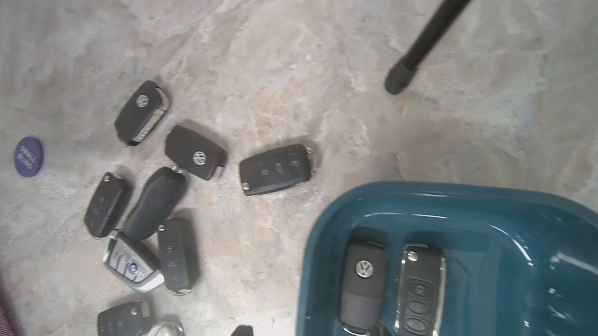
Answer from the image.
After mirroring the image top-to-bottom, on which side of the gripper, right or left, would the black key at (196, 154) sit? left
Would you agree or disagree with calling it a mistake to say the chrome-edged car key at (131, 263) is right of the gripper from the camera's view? agree
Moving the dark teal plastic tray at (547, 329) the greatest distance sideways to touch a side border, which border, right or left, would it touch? left
